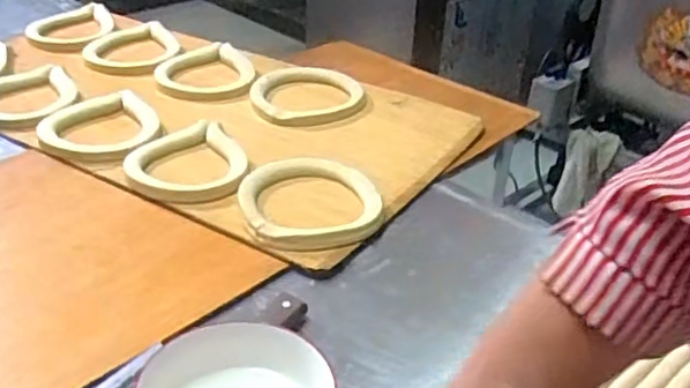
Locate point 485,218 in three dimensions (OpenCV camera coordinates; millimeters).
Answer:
(160, 28, 821)

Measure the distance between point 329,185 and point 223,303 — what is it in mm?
224

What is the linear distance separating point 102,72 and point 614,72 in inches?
54.00

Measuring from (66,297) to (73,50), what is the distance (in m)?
0.66

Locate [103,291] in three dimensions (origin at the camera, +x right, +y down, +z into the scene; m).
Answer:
(-0.232, 0.094, 0.691)

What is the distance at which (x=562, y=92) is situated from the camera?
6.235 ft

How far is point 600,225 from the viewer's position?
0.36 m

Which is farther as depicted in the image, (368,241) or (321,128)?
(321,128)

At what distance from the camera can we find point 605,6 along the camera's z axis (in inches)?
72.46

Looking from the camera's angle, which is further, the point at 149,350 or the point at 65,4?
the point at 65,4

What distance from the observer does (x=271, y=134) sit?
38.13 inches

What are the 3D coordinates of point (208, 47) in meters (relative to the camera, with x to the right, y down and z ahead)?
(-0.228, -0.244, 1.201)

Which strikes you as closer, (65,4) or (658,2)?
(65,4)

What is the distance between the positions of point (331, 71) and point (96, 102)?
351mm

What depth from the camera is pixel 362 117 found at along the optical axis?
1.01m

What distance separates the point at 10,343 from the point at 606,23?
1670 mm

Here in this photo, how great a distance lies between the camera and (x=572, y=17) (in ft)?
6.58

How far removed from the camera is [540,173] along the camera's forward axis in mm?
2408

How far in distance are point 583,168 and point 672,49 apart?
40.1cm

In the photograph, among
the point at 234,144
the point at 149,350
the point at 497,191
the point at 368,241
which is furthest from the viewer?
the point at 497,191

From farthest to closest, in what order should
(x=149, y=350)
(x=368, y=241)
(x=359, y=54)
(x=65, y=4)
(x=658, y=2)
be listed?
1. (x=658, y=2)
2. (x=65, y=4)
3. (x=359, y=54)
4. (x=368, y=241)
5. (x=149, y=350)

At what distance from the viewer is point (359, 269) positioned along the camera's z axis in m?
0.73

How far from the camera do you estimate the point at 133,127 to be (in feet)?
3.18
